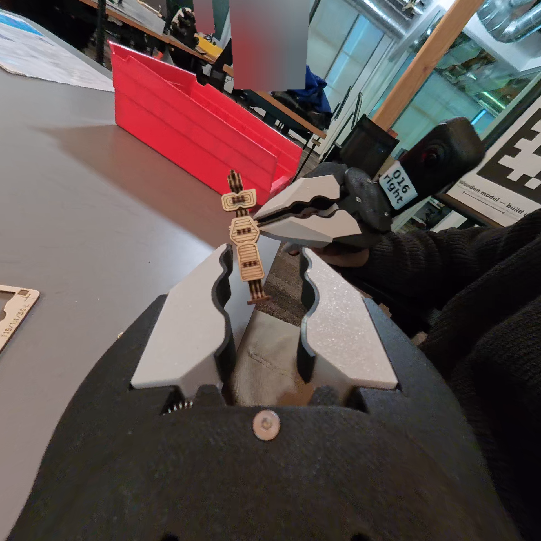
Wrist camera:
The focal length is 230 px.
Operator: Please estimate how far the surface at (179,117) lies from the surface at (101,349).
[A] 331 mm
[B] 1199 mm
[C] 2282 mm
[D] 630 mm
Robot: A
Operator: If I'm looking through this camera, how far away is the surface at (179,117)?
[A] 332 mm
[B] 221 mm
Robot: A
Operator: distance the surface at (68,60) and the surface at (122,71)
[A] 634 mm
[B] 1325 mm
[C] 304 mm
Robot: C
